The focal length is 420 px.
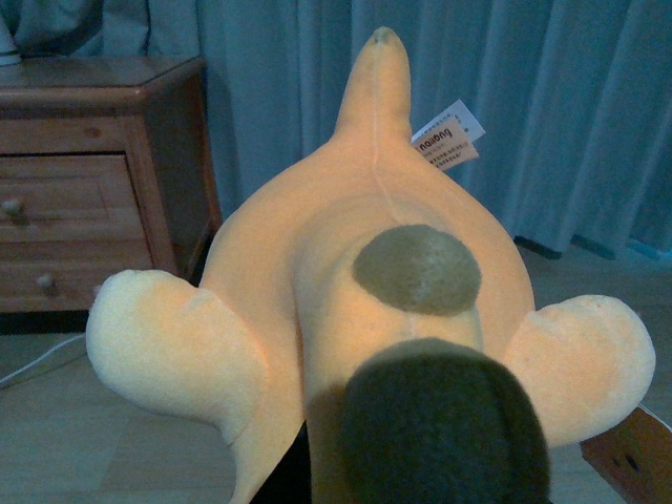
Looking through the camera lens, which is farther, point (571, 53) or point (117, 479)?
point (571, 53)

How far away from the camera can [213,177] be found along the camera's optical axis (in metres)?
1.024

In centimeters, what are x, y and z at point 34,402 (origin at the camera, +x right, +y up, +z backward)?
(-52.9, -25.8, -72.5)

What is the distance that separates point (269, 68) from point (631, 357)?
935 millimetres

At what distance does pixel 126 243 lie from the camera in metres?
0.728

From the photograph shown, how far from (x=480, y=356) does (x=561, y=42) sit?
0.990 metres

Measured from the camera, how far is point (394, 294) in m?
0.068

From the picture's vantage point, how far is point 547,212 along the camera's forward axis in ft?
3.358

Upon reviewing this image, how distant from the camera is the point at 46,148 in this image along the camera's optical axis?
638 mm

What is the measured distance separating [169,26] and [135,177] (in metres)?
0.402

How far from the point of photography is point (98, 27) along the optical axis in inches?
34.72

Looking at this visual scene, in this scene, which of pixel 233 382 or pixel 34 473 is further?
pixel 34 473

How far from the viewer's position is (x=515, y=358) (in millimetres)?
121

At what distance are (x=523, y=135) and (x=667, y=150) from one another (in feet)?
1.098

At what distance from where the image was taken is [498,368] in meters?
0.061

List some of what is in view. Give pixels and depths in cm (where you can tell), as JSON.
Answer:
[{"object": "orange-yellow plush toy", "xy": [347, 264], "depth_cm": 7.8}, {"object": "wooden nightstand", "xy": [85, 117], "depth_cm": 61.8}, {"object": "white tag", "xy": [450, 138]}]

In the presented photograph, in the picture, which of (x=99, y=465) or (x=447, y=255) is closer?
(x=447, y=255)

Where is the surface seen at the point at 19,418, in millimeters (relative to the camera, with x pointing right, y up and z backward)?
(-541, -278, -708)
